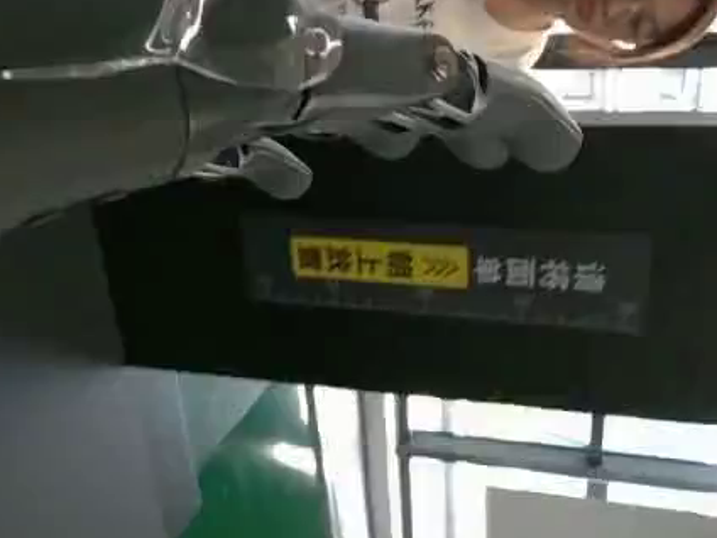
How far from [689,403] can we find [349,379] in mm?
171

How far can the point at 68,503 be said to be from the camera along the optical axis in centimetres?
39.6

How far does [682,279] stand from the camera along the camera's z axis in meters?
0.32

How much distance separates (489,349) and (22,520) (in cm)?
24.6

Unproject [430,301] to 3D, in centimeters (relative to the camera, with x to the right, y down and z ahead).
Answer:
(3.6, 1.7, 36.0)

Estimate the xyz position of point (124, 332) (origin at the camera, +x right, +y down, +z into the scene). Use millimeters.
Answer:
(-136, 37, 431)

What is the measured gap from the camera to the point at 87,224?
16.09 inches

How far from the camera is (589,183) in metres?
0.32

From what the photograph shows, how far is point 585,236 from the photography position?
32.4 cm

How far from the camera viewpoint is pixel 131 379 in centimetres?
44.7

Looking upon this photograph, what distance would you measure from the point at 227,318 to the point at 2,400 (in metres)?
0.12

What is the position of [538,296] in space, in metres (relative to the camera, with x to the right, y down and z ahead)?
(0.086, 0.013, 0.342)

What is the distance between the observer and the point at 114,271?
421mm

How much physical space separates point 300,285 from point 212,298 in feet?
0.18

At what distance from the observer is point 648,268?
12.59 inches

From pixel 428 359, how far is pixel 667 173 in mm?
146

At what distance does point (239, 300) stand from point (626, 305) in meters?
0.20

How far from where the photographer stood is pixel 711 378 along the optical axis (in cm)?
32.6
